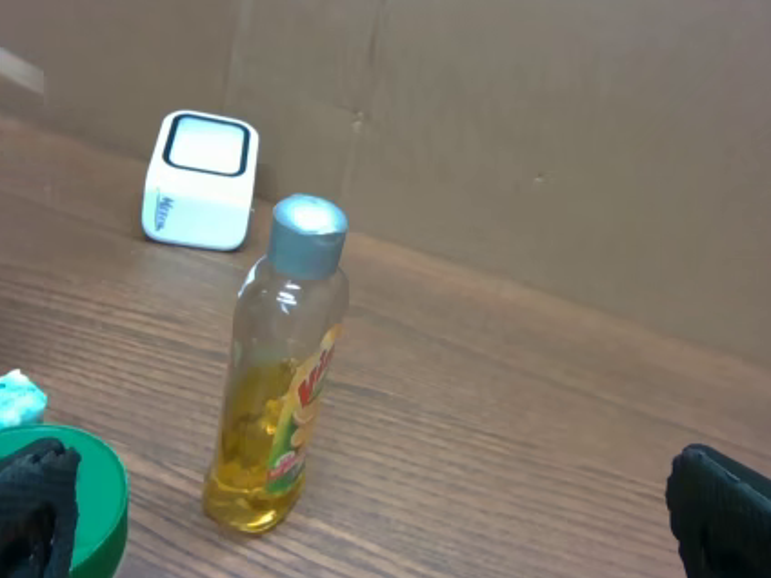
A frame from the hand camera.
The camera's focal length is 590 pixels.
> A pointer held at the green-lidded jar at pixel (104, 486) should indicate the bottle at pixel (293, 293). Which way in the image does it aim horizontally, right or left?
right
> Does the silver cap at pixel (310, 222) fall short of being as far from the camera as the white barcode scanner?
yes
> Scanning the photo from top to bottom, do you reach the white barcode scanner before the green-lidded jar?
yes
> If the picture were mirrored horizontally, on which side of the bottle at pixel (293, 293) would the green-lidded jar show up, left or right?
right
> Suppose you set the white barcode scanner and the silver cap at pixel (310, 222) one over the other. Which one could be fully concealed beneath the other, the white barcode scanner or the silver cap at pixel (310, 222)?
the silver cap
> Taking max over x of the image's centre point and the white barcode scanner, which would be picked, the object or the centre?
the centre
